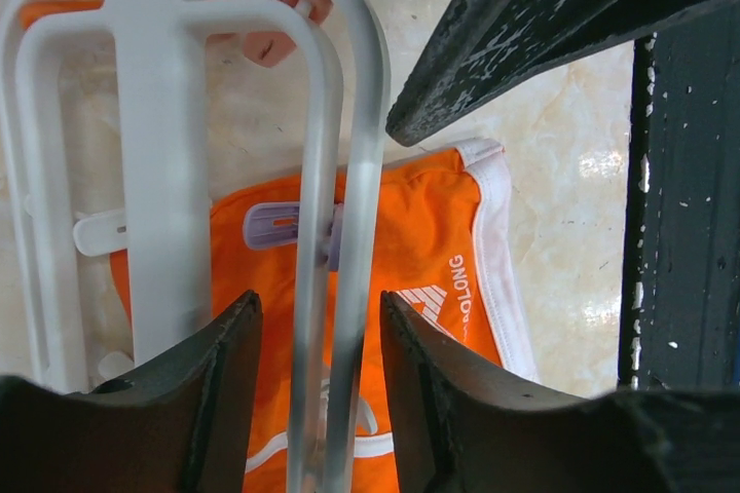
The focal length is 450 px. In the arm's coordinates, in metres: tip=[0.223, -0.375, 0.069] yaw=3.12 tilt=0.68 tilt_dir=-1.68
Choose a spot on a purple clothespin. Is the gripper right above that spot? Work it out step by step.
Purple clothespin: at (272, 216)
Going straight down, the gripper lands at: (320, 303)
Error right in the image ≈ -0.016 m
Error up in the image ≈ 0.030 m
Image right, in the arm's axes = (cos(yaw), sin(yaw)) = (cos(3.12), sin(3.12)) = (-1.000, 0.022)
Image up, in the arm's axes = (-sin(yaw), cos(yaw)) = (-0.022, -1.000)
Move = error right × image right + error up × image up = -0.016 × (-1.000, 0.022) + 0.030 × (-0.022, -1.000) = (0.015, -0.030) m
Target = tip + move = (0.223, -0.375) + (0.015, -0.030) = (0.238, -0.405) m
Distance to move = √(0.015² + (-0.030)²) = 0.034 m
Lined up (within 0.02 m)? 0.034 ≥ 0.02, so no
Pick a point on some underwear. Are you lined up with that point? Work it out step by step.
Underwear: at (442, 252)
Going straight down, the gripper lands at: (320, 303)
Error right in the image ≈ 0.056 m
Error up in the image ≈ 0.008 m
Image right, in the arm's axes = (cos(yaw), sin(yaw)) = (cos(3.12), sin(3.12)) = (-1.000, 0.022)
Image up, in the arm's axes = (-sin(yaw), cos(yaw)) = (-0.022, -1.000)
Move = error right × image right + error up × image up = 0.056 × (-1.000, 0.022) + 0.008 × (-0.022, -1.000) = (-0.056, -0.007) m
Target = tip + move = (0.223, -0.375) + (-0.056, -0.007) = (0.167, -0.382) m
Distance to move = √((-0.056)² + (-0.007)²) = 0.056 m
Lined up (within 0.02 m)? 0.056 ≥ 0.02, so no
